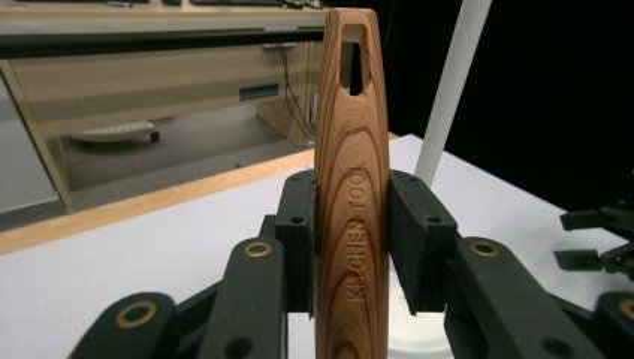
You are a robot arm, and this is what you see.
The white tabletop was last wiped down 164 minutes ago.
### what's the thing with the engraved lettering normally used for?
It's normally used for cooking or preparing food.

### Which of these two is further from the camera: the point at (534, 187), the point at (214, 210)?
point at (534, 187)

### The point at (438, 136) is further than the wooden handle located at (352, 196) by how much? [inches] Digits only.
7.7

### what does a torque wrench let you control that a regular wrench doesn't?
How tightly a fastener is turned

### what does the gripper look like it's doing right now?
It's holding a wooden handle upright between its two black fingers.

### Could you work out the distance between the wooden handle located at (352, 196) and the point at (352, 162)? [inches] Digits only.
0.4

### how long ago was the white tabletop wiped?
It was wiped down 164 minutes ago.

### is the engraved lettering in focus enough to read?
Yes, it's readable

